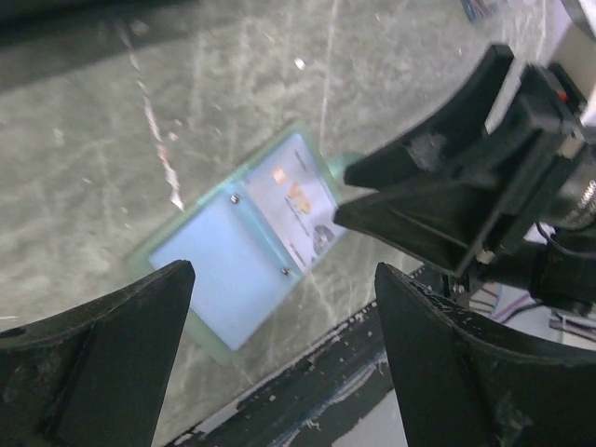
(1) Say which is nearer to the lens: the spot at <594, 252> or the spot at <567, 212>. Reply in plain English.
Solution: The spot at <567, 212> is closer to the camera.
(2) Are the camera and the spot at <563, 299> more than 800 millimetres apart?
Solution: no
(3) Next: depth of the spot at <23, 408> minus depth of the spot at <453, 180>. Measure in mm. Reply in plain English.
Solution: Something like -118 millimetres.
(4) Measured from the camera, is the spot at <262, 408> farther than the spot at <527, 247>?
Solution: no
